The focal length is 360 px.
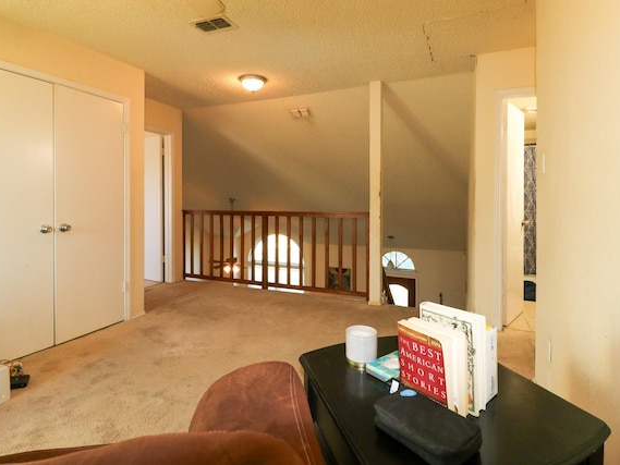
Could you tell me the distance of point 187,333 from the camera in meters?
2.88

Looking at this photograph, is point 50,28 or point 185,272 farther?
point 185,272

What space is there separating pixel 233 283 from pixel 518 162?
3.46 m

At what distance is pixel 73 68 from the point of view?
8.80ft

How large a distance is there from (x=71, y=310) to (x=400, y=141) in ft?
12.7

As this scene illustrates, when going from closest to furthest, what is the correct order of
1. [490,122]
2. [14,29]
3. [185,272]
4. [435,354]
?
[435,354]
[14,29]
[490,122]
[185,272]

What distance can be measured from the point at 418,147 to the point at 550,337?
3.27m

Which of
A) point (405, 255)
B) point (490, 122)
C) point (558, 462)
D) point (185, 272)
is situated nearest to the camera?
point (558, 462)

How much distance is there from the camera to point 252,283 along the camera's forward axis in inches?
181

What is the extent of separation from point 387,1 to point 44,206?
264cm

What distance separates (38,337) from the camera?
250 cm

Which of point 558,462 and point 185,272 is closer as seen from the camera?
point 558,462

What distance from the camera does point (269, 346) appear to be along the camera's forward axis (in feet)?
8.62

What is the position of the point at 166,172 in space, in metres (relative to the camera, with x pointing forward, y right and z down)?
(4.57, -1.82, -0.76)

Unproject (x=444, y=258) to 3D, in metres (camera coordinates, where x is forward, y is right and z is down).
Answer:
(6.82, 2.48, 0.49)

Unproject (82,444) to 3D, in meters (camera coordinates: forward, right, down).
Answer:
(1.51, -0.96, 0.90)

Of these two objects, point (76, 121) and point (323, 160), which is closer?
point (76, 121)

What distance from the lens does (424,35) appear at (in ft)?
8.85

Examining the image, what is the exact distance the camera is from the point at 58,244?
2.61m

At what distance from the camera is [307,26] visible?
2.53 m

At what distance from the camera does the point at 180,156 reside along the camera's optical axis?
4709 millimetres

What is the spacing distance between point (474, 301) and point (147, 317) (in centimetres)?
291

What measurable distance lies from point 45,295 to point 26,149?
1.01 meters
